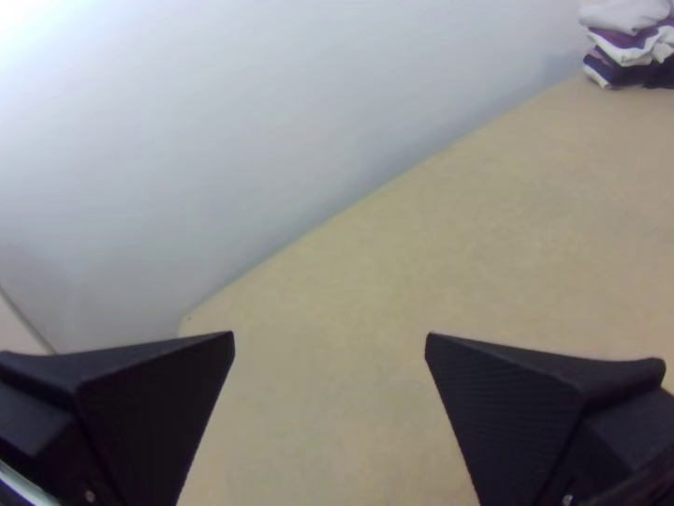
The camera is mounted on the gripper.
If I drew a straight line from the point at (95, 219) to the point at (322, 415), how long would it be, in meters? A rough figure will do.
about 0.55 m
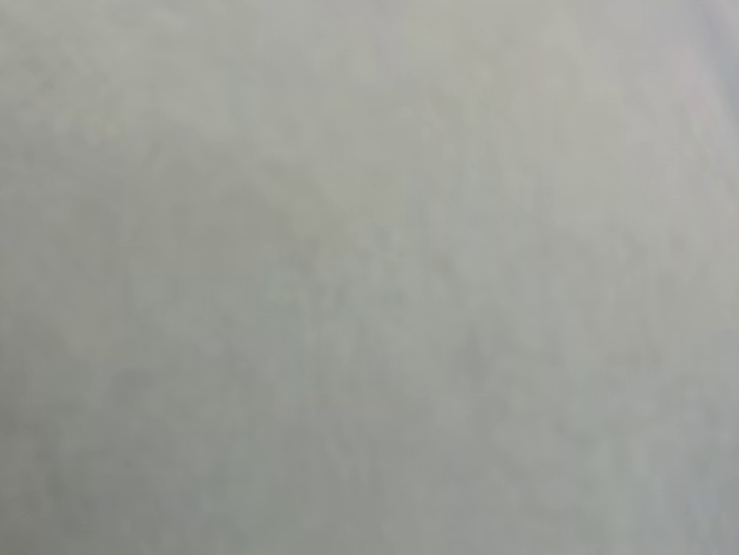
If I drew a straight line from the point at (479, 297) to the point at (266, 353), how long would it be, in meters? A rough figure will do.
about 0.09 m
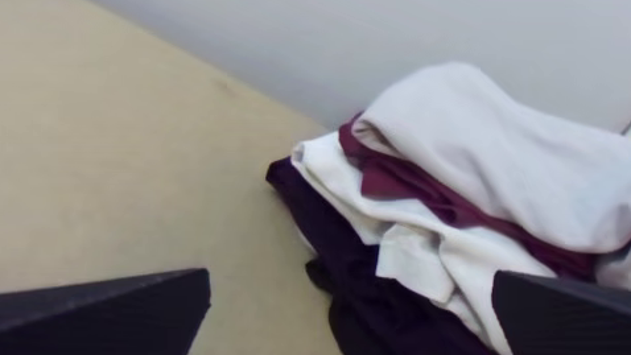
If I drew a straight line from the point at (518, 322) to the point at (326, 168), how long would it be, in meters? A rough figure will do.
about 0.24 m
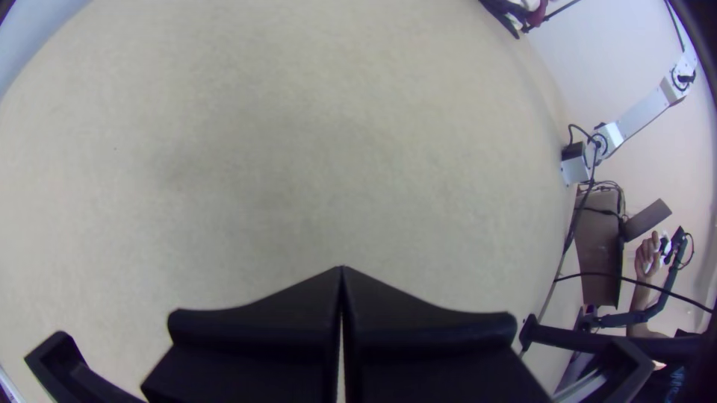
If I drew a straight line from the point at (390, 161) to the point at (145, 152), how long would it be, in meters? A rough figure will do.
about 0.20 m
